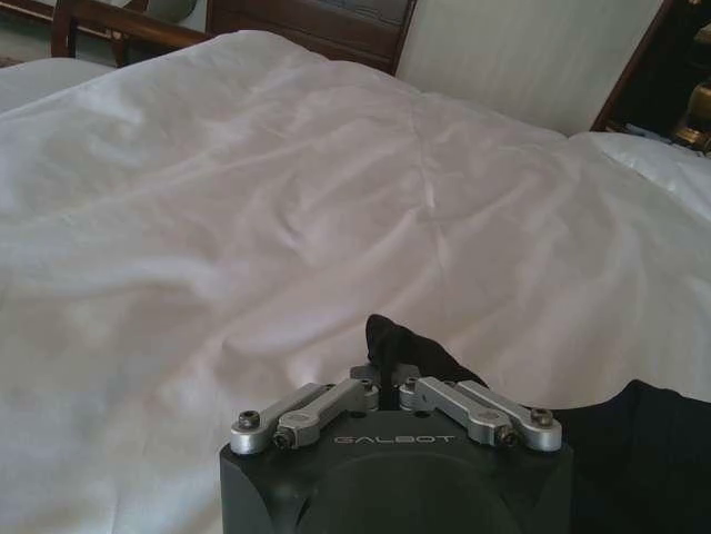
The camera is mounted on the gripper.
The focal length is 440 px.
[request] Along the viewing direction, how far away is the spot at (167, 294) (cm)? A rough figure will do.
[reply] 31 centimetres
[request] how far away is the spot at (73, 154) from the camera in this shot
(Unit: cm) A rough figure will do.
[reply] 41 centimetres
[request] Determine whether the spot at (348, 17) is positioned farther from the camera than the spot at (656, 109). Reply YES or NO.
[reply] NO
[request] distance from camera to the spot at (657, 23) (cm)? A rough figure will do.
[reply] 272 centimetres
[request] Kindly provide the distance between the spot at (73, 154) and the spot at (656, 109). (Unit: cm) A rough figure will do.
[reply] 352 centimetres
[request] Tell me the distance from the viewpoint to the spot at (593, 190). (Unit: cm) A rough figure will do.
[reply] 84 centimetres
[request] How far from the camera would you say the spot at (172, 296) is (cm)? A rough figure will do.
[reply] 31 centimetres
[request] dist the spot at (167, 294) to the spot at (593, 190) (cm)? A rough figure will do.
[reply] 81 centimetres
